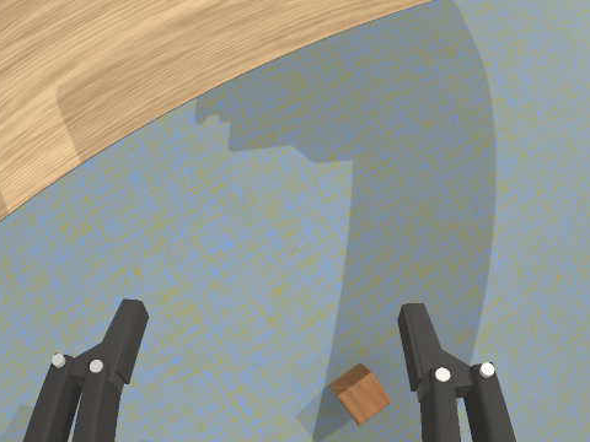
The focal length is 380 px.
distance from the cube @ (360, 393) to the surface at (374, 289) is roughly seventy-two millimetres
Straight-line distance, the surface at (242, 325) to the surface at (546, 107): three hundred twenty-eight millimetres.
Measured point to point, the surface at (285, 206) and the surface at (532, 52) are two hundred ninety-three millimetres apart.
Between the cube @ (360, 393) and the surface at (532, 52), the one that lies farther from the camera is the surface at (532, 52).
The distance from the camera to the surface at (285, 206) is two hundred fifty millimetres.
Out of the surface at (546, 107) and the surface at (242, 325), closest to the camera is the surface at (242, 325).
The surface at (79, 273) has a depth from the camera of two hundred twenty-seven millimetres.
